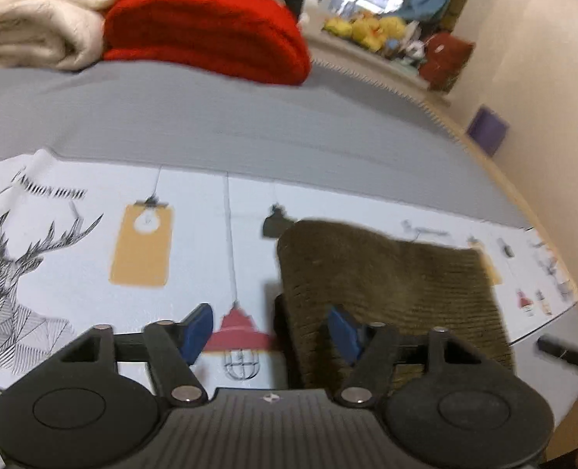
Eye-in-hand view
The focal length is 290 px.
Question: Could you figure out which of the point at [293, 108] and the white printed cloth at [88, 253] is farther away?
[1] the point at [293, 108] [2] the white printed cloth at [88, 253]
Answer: 1

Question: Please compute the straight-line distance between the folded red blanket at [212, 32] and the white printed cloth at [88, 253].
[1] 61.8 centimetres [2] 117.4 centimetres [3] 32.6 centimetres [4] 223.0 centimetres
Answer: 1

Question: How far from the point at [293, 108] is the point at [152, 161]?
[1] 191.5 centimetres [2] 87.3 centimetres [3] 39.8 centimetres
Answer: 3

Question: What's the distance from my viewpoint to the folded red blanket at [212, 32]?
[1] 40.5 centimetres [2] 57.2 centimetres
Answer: 2

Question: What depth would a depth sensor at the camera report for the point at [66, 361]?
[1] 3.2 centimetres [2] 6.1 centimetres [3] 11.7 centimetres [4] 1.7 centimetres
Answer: 2

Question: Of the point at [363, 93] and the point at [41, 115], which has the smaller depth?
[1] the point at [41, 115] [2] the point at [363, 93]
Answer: 1

